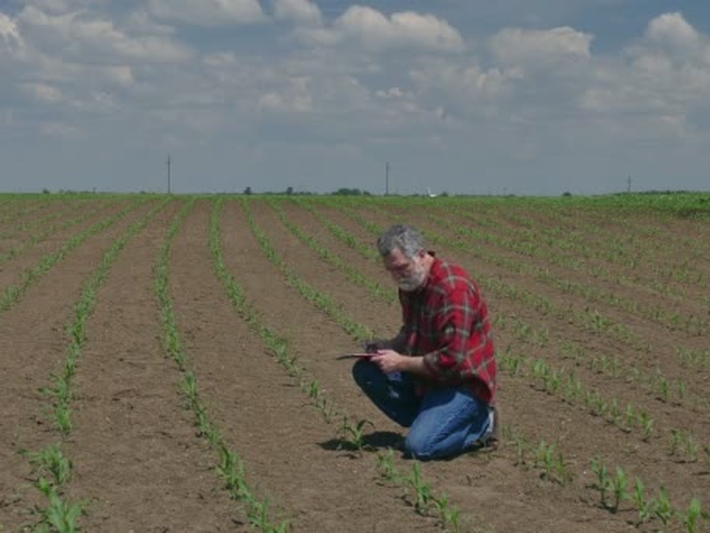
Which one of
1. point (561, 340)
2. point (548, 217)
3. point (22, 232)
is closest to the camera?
point (561, 340)

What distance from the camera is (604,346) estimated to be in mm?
13791

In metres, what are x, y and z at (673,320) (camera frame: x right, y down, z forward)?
(4.20, 0.71, 16.08)

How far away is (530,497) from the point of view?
6.99m

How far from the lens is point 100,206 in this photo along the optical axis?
49124mm

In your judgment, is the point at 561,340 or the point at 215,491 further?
the point at 561,340

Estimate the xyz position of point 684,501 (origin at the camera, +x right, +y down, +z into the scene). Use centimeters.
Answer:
(190, 136, 706)

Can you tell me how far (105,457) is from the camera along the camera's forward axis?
786 centimetres

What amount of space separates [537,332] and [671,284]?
7.21m

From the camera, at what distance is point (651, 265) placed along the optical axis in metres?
24.5

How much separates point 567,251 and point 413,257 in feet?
69.2

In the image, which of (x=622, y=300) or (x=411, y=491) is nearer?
(x=411, y=491)

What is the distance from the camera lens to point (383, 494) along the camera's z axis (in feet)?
22.8

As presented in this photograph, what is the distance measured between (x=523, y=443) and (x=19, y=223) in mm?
30996

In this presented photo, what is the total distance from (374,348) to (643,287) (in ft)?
44.5

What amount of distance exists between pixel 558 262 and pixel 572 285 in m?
4.82

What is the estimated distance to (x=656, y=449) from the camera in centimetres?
847

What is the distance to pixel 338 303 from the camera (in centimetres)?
1732

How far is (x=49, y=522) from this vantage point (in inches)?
242

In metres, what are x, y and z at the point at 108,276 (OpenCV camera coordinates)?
(-4.20, 0.17, 20.44)

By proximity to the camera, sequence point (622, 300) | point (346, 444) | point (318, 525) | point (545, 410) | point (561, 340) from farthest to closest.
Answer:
point (622, 300), point (561, 340), point (545, 410), point (346, 444), point (318, 525)

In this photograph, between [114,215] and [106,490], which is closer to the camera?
[106,490]

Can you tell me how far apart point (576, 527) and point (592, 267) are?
1803 cm
